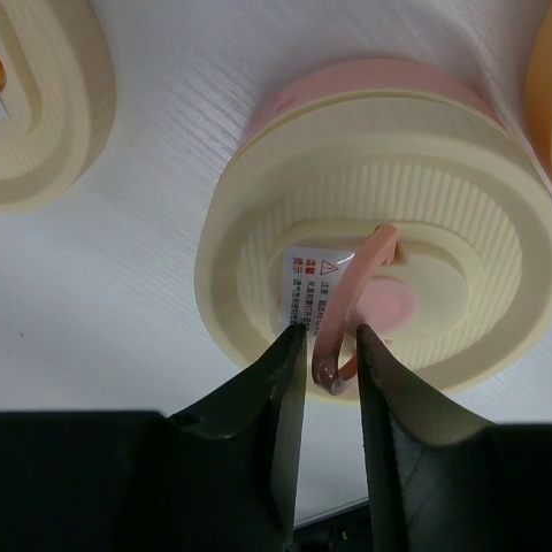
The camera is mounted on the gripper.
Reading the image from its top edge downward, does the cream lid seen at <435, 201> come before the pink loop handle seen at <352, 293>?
yes
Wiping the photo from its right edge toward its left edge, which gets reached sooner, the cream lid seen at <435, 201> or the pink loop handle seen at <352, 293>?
the cream lid
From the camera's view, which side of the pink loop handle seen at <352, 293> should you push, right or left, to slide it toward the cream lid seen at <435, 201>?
left
